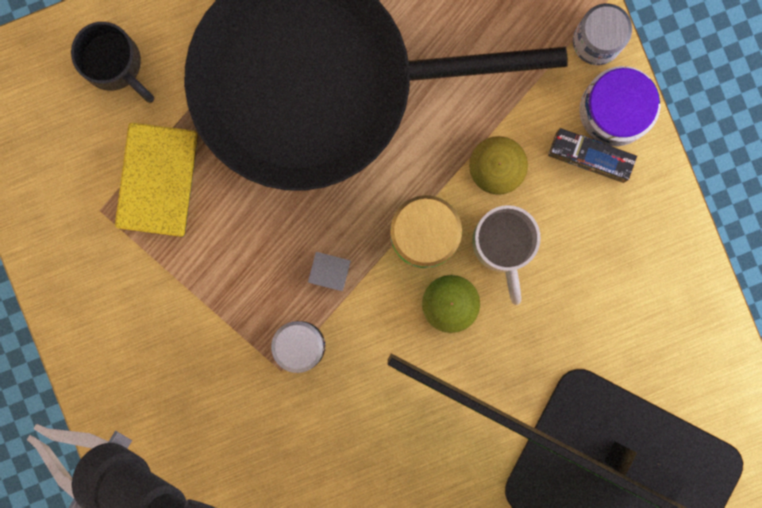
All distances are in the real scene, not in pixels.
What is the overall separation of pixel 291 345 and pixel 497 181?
0.941 ft

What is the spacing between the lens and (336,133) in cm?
303.0

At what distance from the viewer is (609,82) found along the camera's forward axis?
2926 mm

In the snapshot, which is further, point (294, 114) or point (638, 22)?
point (638, 22)

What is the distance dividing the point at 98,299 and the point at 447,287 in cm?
37.7

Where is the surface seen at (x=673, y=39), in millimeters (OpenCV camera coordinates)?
(388, -285, 3744)

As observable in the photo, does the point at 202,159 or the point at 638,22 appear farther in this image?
the point at 638,22

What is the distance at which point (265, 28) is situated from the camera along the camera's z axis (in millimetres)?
3033

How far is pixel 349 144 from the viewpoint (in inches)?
119.28

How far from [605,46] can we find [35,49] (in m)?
0.619

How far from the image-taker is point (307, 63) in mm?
3032

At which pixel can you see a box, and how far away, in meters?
(592, 155), 2.965 meters

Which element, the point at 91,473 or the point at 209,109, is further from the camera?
the point at 209,109

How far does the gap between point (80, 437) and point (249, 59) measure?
541 millimetres

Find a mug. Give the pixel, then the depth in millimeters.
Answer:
(108, 58), 3035 millimeters

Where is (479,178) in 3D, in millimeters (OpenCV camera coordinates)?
(104, -80, 2986)

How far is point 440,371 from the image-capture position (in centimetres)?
303.1

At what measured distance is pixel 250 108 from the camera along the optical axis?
9.944 feet

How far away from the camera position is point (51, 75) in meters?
3.039
